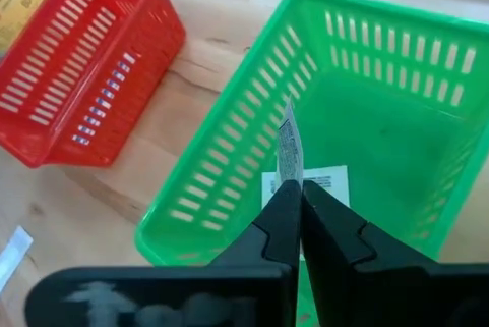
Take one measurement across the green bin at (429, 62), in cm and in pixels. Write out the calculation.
Real size ≈ 11.3 cm
Edge pixels: (222, 89), (461, 208)
Size in pixels = √((461 - 222)² + (208 - 89)²) = 267 px
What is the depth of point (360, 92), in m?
0.196
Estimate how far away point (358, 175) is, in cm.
18.0
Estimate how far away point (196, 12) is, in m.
0.278
